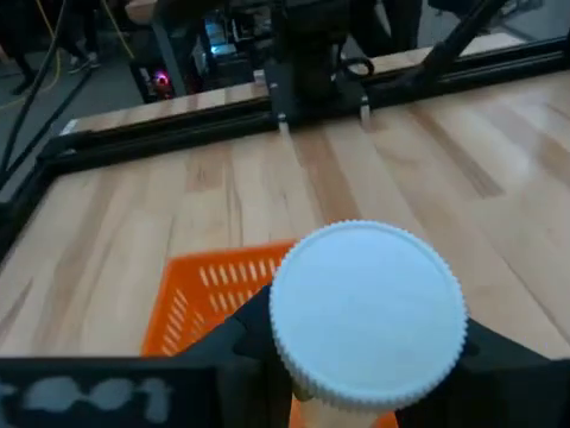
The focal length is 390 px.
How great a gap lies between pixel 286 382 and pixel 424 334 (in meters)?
0.040

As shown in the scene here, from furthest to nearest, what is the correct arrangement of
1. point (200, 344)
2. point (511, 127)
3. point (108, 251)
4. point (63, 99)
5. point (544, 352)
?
point (63, 99)
point (511, 127)
point (108, 251)
point (544, 352)
point (200, 344)

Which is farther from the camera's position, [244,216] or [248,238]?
[244,216]

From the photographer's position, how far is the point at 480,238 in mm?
303

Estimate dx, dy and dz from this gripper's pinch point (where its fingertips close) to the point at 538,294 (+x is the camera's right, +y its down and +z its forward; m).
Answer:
(0.159, 0.035, 0.146)

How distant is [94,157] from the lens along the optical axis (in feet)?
1.673

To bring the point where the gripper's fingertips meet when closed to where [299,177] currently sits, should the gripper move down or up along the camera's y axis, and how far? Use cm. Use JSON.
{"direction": "up", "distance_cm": 5.9}

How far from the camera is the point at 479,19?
0.447 metres

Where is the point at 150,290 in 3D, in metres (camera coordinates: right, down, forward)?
(-0.112, 0.064, 0.326)

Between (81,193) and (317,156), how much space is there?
287mm

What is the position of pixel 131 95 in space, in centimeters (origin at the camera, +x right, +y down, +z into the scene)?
(-123.8, -95.3, 315.8)

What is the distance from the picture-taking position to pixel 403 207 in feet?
1.144

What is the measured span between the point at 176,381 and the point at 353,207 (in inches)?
13.19

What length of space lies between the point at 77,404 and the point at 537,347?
267 mm

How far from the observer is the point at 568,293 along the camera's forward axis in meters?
0.251

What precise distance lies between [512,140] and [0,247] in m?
0.542

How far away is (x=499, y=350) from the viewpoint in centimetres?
5.9

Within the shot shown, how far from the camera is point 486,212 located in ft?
1.062

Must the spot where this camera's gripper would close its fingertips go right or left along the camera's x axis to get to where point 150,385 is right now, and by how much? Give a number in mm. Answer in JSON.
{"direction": "left", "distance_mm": 28}

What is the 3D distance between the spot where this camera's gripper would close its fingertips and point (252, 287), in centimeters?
17.4

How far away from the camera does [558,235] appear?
29.0 cm

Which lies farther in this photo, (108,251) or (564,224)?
(108,251)

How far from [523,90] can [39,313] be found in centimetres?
58.4

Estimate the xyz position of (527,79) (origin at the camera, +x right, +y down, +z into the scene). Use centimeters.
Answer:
(32.7, -18.1, 49.9)

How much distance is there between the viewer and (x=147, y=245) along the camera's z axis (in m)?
0.373

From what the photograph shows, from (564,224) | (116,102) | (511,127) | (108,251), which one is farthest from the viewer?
(116,102)

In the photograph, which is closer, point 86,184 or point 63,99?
point 86,184
